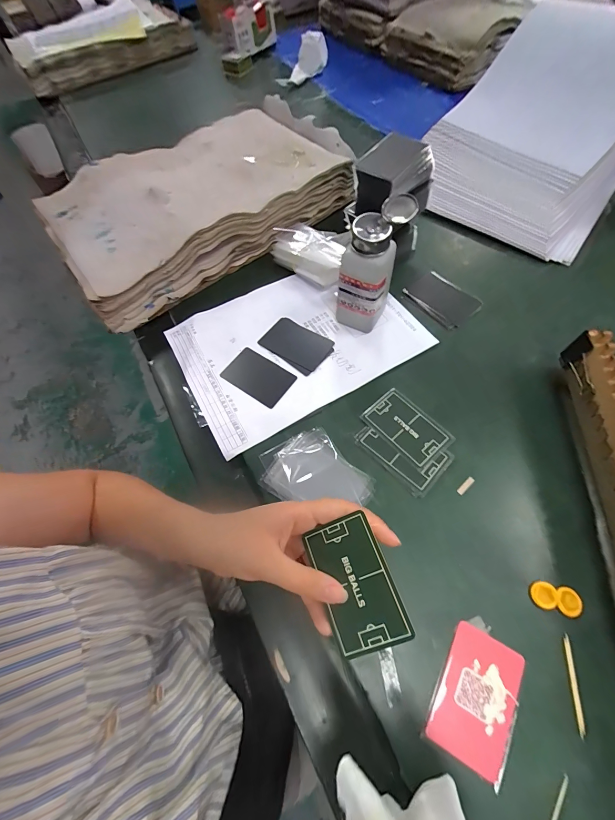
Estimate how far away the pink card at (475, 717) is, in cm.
25.2
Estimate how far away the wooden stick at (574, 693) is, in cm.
25.4
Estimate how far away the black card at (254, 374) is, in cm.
40.3
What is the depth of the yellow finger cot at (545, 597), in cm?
28.0
